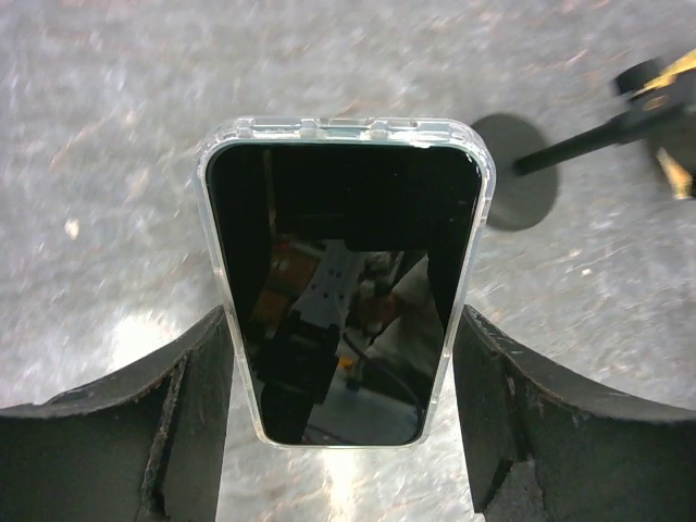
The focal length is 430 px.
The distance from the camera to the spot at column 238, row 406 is 0.30m.
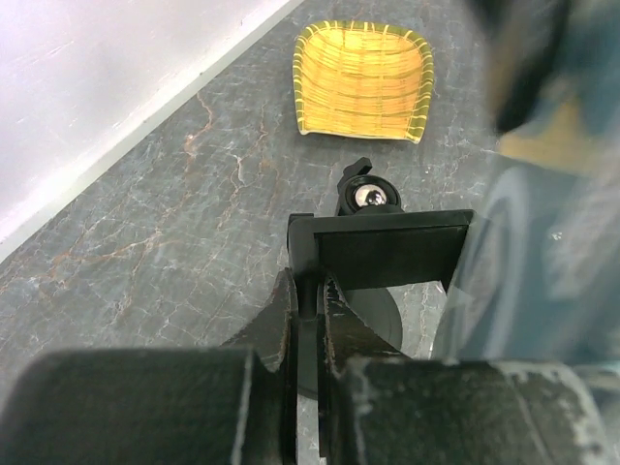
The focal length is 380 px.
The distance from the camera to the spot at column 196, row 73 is 0.49m.
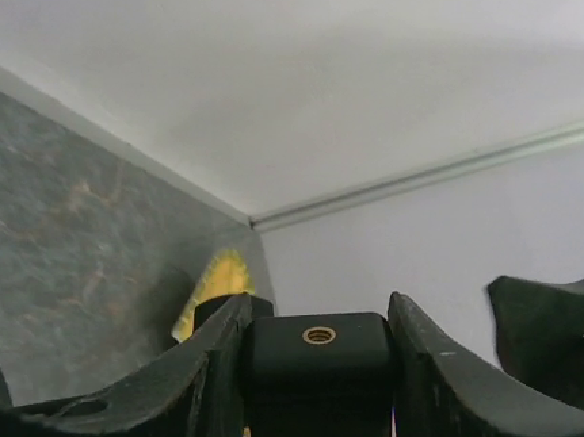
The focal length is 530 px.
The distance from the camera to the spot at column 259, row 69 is 0.46m.
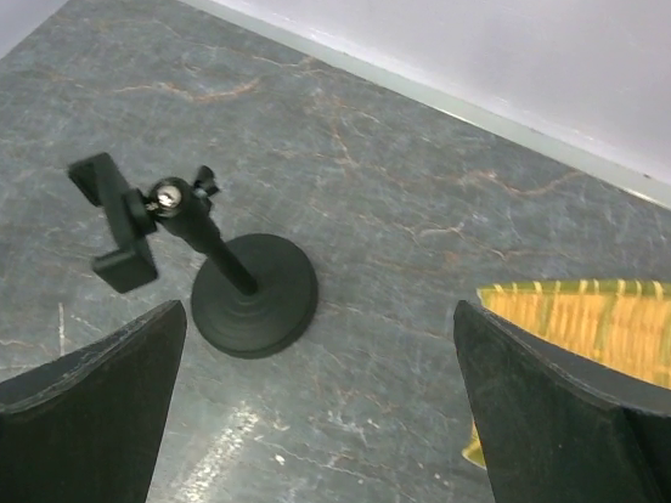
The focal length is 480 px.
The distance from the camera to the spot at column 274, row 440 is 0.37m.
